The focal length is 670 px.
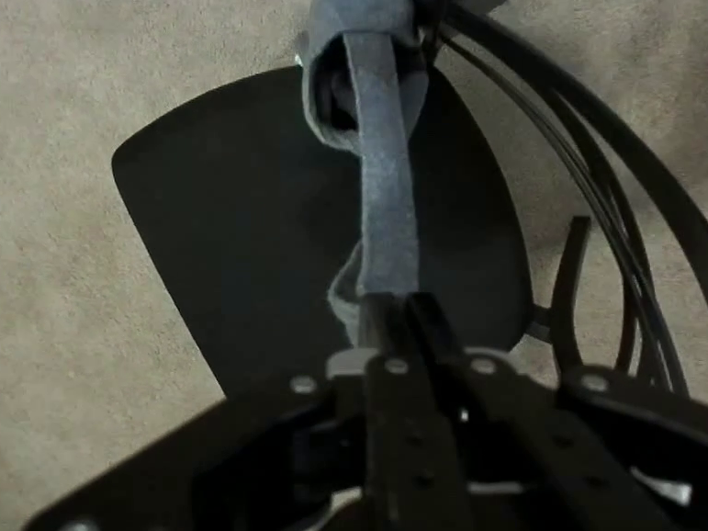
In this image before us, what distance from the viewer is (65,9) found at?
1.22 m

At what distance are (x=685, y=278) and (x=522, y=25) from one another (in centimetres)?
49.2

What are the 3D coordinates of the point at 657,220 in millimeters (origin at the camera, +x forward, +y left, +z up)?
(1141, -483, 72)

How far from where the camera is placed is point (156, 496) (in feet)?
0.29

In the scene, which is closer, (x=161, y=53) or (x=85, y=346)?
(x=161, y=53)

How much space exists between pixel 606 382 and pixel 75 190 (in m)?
1.41

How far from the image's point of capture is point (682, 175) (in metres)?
1.11

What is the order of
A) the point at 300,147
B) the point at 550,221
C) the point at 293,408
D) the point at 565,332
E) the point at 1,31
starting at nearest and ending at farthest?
1. the point at 293,408
2. the point at 300,147
3. the point at 565,332
4. the point at 550,221
5. the point at 1,31

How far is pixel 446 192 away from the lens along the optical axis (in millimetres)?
724

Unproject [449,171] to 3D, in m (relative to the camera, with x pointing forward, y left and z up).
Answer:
(0.717, -0.097, 0.098)

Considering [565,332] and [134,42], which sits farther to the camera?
[134,42]

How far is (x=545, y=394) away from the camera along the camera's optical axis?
0.13 m

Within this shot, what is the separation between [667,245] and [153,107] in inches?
36.66

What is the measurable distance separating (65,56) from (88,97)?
3.38 inches

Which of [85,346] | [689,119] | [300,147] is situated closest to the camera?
[300,147]

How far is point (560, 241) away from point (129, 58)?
84.6 centimetres

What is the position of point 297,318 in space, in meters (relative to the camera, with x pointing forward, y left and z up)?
(0.804, 0.069, -0.063)

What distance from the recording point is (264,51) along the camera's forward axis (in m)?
1.17

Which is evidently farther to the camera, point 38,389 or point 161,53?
point 38,389

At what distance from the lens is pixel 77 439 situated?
5.433 ft

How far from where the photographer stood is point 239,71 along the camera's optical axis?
3.921ft

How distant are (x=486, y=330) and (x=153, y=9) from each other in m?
0.84

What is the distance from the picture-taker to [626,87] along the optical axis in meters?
1.08
